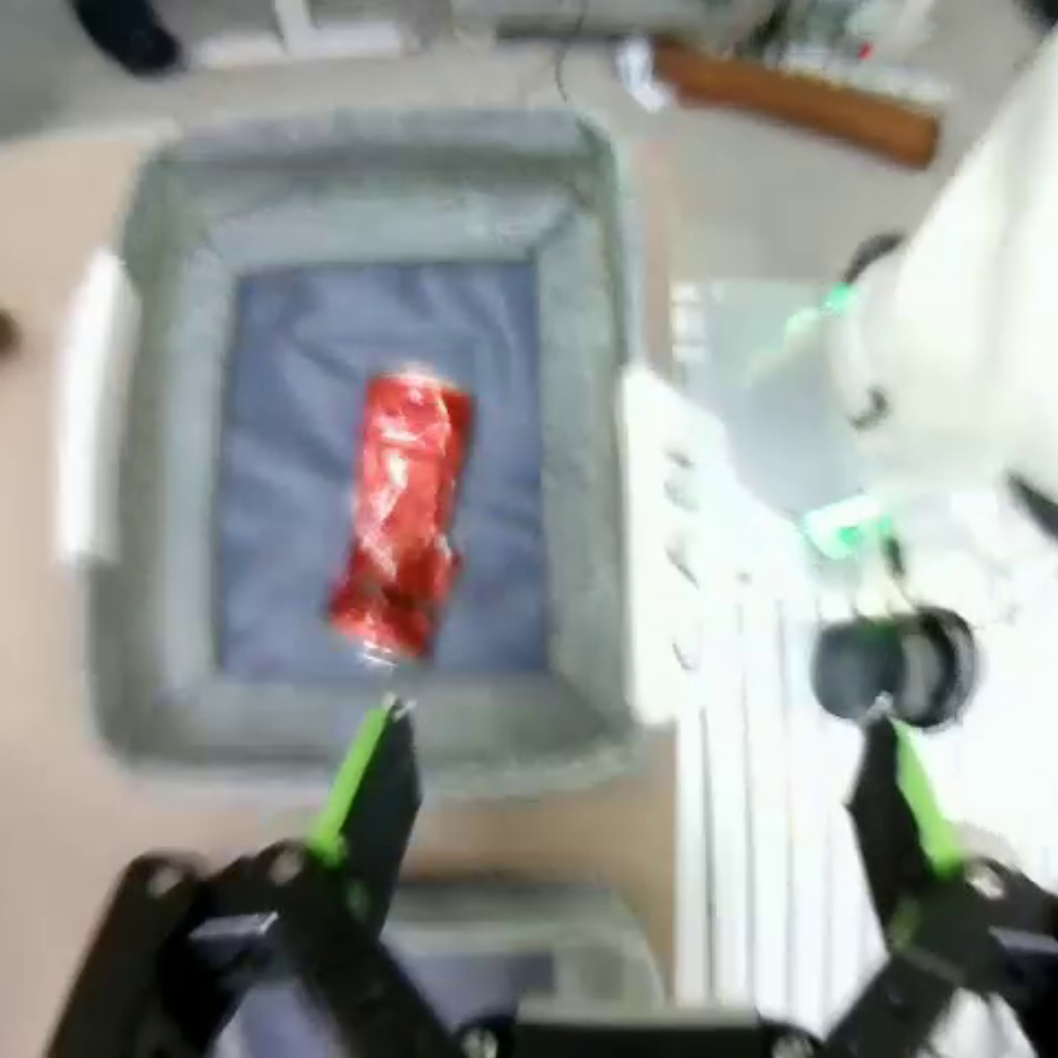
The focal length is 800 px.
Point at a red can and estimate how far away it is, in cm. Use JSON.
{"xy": [402, 514], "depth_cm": 33.6}
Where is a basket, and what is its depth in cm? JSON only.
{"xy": [366, 155], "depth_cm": 33.0}
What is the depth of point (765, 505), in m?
0.528
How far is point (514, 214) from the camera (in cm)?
38.1
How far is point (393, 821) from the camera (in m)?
0.122
